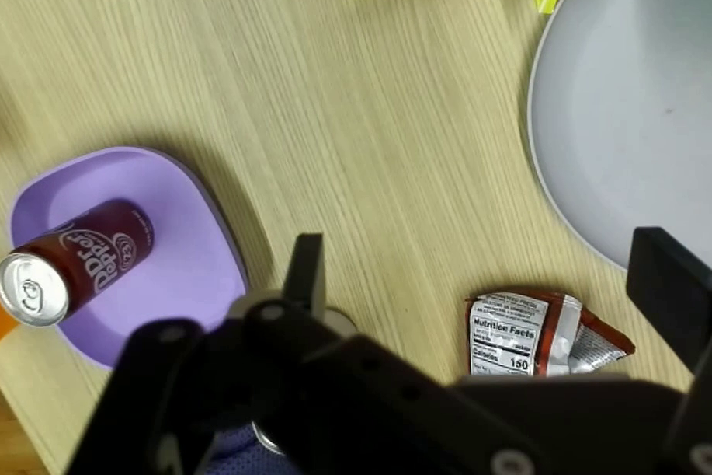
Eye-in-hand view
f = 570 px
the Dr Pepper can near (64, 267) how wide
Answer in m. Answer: 0.053 m
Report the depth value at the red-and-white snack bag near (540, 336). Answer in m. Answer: 0.384 m
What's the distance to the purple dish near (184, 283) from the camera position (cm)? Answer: 47.0 cm
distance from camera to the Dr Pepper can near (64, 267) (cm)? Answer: 36.8 cm
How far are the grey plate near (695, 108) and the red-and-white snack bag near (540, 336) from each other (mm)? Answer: 178 mm
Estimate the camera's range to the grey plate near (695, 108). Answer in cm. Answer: 36.3 cm
